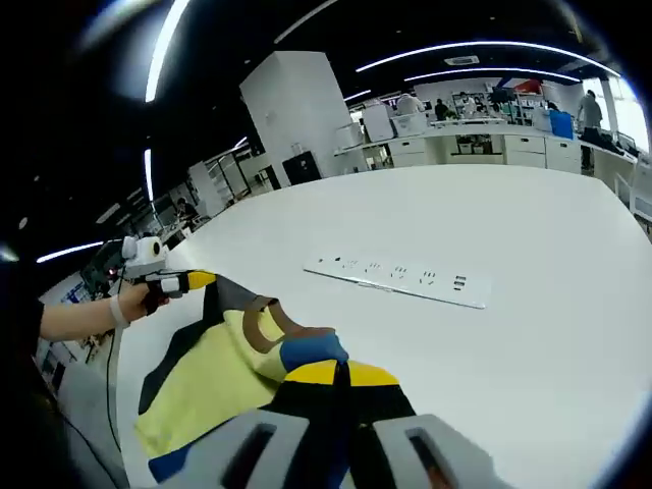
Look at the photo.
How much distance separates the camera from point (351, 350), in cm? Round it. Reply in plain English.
In camera coordinates, point (351, 350) has a depth of 21 centimeters.
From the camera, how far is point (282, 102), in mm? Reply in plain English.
The distance from the camera to point (282, 102) is 2192 millimeters.
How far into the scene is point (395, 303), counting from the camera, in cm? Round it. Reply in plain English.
Point (395, 303) appears at a camera distance of 25 centimeters.
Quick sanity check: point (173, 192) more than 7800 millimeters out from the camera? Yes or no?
No.
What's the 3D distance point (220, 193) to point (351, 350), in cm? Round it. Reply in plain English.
From point (220, 193) to point (351, 350) it is 635 centimeters.
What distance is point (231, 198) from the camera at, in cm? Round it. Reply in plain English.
The depth of point (231, 198) is 544 centimeters.
